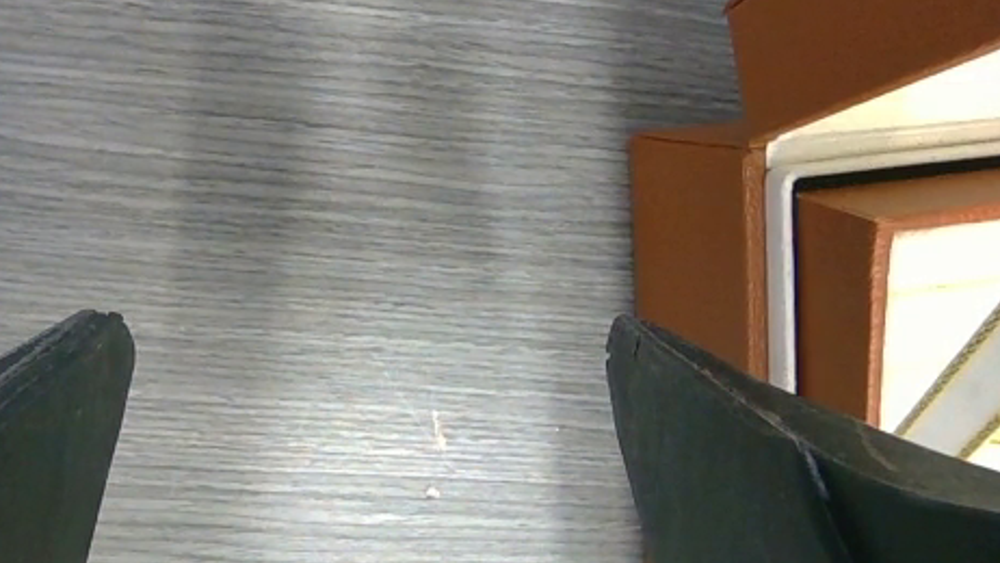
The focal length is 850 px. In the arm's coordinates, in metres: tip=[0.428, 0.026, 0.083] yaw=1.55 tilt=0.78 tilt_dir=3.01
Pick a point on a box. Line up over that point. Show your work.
Box: at (905, 50)
Where the gripper would land: (339, 271)
Error right in the picture ≈ 0.073 m
Error up in the picture ≈ 0.048 m
Picture right, in the arm's axes = (cos(yaw), sin(yaw)) = (cos(1.55), sin(1.55)) = (0.021, 1.000)
Picture up, in the arm's axes = (-sin(yaw), cos(yaw)) = (-1.000, 0.021)
Move = error right × picture right + error up × picture up = 0.073 × (0.021, 1.000) + 0.048 × (-1.000, 0.021) = (-0.046, 0.074) m
Goal = tip + move = (0.428, 0.026) + (-0.046, 0.074) = (0.382, 0.100) m
Distance to move = √((-0.046)² + 0.074²) = 0.087 m
Lined up already (within 0.02 m)? 0.087 ≥ 0.02, so no
